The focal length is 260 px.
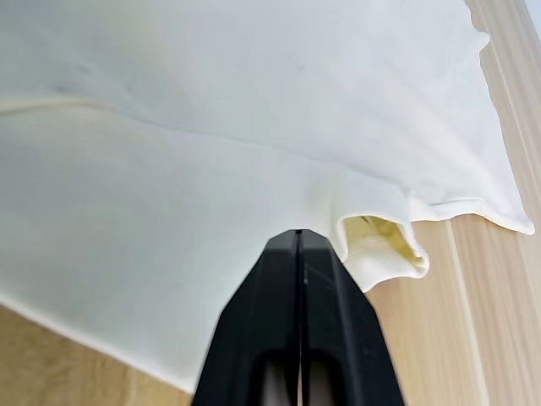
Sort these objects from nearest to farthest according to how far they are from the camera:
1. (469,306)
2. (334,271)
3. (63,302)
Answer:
(334,271), (63,302), (469,306)

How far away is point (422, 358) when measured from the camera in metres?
0.16

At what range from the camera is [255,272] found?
2.65 inches

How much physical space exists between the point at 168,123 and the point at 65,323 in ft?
0.29

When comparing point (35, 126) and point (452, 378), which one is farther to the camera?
point (452, 378)

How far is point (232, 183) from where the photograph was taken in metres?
0.12

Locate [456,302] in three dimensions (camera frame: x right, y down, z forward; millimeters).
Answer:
(139, 64, 196)

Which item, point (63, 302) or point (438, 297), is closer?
point (63, 302)

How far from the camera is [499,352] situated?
0.21 m

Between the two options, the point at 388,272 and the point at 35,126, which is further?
the point at 388,272

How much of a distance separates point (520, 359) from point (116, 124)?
0.36m

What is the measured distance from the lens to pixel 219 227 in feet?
0.37

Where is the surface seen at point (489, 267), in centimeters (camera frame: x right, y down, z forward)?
(19.5, 4.5, 23.2)

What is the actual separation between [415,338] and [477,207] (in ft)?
0.50

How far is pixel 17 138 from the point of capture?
0.319ft

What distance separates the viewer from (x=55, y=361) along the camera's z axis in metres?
0.09

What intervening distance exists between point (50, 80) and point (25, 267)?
75mm

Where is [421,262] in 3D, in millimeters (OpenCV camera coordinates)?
(93, 28, 163)

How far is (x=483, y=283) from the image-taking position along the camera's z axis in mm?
223

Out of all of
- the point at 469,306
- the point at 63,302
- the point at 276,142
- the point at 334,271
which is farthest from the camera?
the point at 469,306

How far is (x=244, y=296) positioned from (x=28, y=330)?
81 millimetres

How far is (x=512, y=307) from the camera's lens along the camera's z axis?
0.24 metres

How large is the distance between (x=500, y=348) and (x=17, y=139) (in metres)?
0.34
